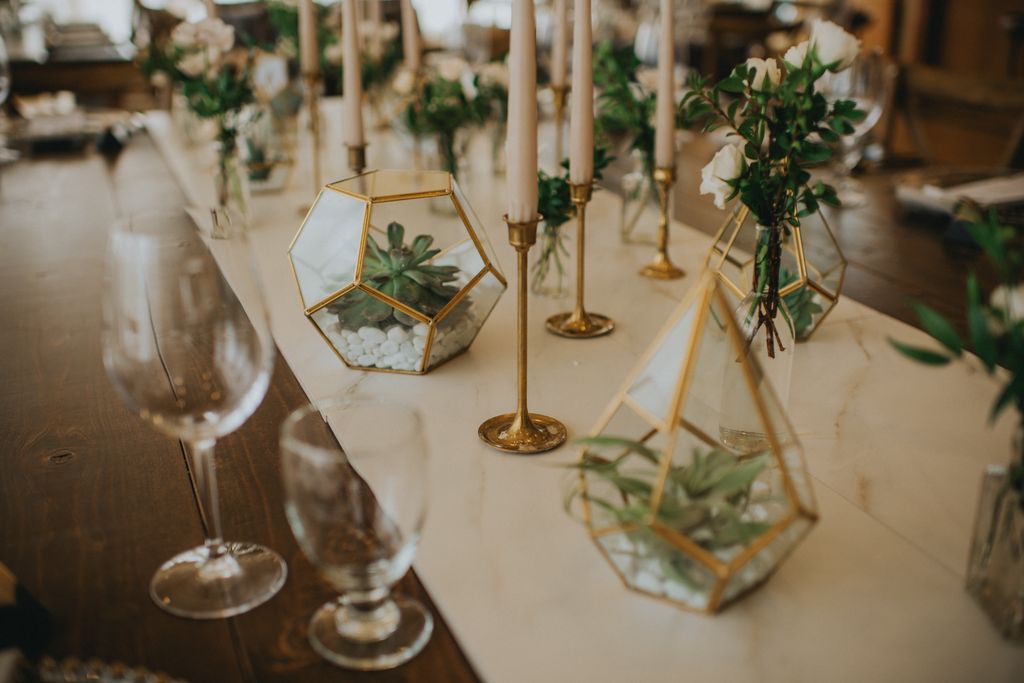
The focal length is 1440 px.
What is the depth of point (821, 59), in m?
0.877
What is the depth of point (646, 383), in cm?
74.8
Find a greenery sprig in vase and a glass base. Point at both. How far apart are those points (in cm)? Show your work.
Greenery sprig in vase: pixel (775, 151), depth ≈ 88.9 cm
Glass base: pixel (218, 581), depth ≈ 77.6 cm
Offset across the image ≈ 40.4 cm
Depth offset = 88.9 - 77.6 = 11.3 cm
Distance = sqrt(offset across the image^2 + depth offset^2) = sqrt(40.4^2 + 11.3^2) = 42.0 cm
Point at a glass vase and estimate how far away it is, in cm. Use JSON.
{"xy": [762, 367], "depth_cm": 83.8}
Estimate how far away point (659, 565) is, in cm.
73.7
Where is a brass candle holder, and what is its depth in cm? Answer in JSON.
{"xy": [522, 421], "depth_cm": 91.2}
